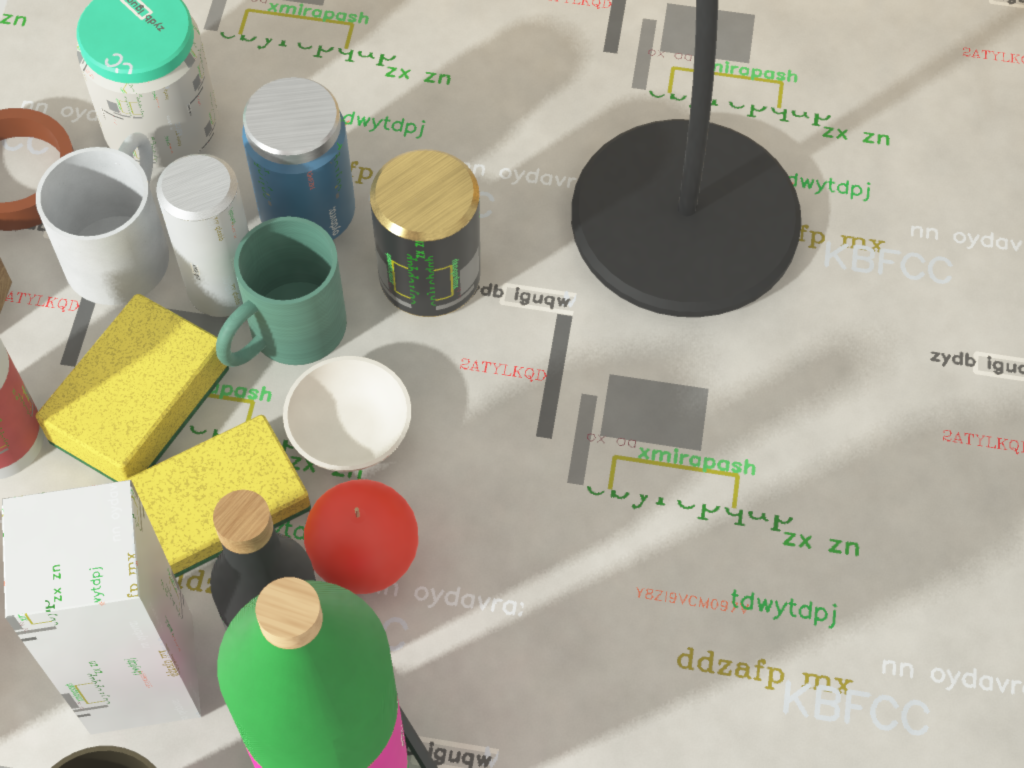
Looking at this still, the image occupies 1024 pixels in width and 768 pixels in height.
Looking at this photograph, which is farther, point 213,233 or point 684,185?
point 684,185

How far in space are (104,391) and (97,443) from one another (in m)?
0.039

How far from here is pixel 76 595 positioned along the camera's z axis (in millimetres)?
906

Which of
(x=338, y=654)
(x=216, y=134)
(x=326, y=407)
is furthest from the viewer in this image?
(x=216, y=134)

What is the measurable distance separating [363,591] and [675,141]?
42.5 cm

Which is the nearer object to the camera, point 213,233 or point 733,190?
point 213,233

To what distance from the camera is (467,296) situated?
123.1cm

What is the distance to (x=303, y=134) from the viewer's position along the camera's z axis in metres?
1.164

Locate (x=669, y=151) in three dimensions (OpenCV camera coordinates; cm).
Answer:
(11.8, -17.4, 128.4)

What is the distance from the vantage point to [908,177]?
129.7 cm

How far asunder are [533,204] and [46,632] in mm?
519

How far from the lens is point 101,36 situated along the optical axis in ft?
3.956

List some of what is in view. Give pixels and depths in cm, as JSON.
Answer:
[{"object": "sponge", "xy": [208, 477], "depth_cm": 114.8}]

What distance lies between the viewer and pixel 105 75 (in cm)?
120.1

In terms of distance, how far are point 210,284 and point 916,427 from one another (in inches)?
19.75

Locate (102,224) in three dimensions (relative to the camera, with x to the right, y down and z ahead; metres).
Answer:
(-0.302, -0.118, 1.266)

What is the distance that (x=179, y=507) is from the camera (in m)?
1.138

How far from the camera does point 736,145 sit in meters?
1.287
